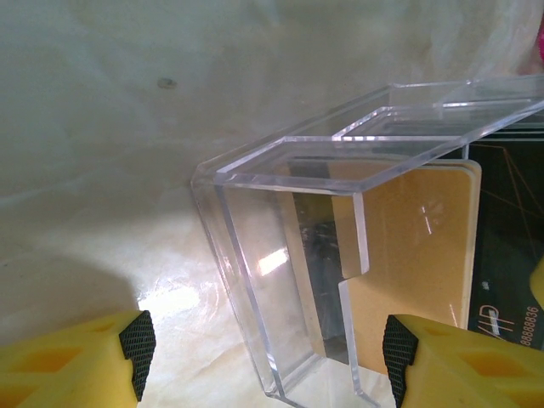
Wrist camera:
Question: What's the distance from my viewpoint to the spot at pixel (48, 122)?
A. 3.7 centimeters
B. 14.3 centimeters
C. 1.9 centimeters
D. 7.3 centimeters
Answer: D. 7.3 centimeters

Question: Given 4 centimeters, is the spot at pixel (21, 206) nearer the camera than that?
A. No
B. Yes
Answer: A. No

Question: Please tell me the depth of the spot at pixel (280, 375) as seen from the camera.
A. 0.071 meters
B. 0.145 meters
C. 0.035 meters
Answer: B. 0.145 meters

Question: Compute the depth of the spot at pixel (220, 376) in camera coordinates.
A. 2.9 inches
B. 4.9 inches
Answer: B. 4.9 inches

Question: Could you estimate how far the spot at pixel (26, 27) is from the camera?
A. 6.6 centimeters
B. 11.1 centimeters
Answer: A. 6.6 centimeters

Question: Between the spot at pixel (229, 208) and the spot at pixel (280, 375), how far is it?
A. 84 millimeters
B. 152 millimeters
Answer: A. 84 millimeters

